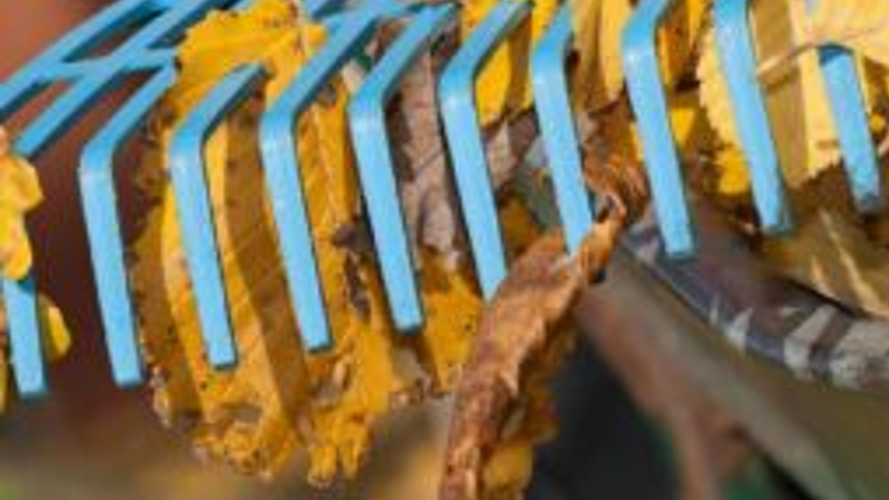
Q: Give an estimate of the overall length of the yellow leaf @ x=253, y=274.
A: close to 119 mm
